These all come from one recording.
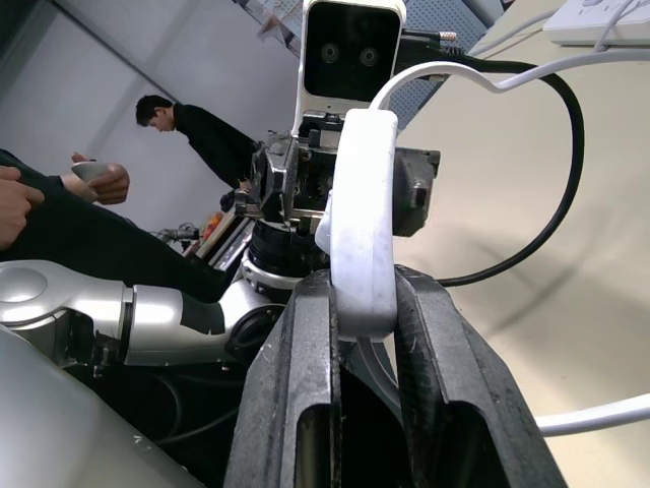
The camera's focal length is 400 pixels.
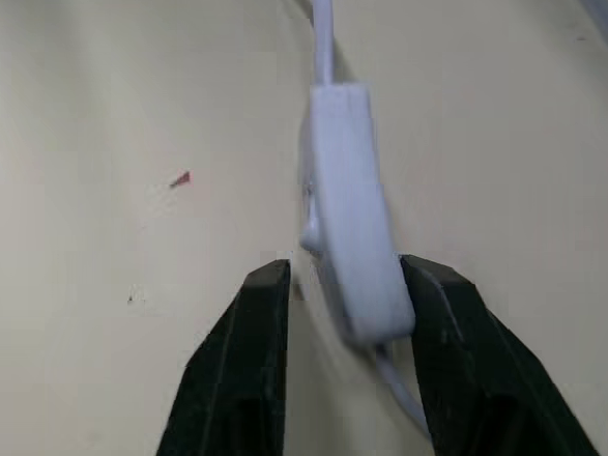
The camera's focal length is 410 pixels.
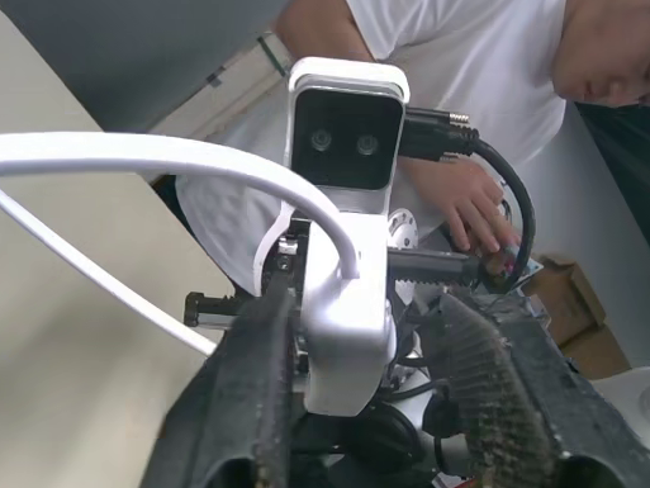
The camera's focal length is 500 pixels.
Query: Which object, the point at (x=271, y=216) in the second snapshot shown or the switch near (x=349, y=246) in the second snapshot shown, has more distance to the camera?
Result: The point at (x=271, y=216) in the second snapshot shown
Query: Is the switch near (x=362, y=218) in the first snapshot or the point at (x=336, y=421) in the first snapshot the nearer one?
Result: The point at (x=336, y=421) in the first snapshot
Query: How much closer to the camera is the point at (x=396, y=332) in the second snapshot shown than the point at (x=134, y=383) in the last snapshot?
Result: 9.5 inches
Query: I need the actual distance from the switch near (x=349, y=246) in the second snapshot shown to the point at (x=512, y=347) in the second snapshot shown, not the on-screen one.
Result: 1.3 inches
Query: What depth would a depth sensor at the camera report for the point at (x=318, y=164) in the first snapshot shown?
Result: 6.9 inches
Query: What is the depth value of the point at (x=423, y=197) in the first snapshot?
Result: 4.6 inches
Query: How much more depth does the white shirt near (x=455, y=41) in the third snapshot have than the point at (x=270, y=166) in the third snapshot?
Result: 23.3 inches
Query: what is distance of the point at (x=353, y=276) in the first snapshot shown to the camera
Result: 3.3 inches
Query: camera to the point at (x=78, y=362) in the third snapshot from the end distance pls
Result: 11.7 inches
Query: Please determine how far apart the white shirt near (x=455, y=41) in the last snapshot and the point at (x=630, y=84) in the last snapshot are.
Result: 9.2 inches
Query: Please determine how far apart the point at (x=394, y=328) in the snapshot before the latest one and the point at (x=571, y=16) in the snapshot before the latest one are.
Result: 5.8 inches
